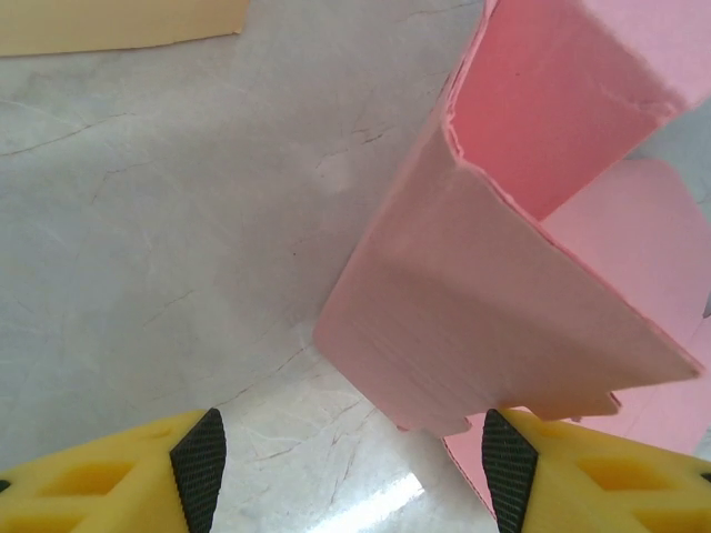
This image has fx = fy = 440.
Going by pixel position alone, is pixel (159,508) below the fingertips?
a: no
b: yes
b
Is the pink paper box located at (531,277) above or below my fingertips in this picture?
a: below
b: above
b
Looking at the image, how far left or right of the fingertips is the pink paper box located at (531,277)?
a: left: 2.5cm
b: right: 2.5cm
b
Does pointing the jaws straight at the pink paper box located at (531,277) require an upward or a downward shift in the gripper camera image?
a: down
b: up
b
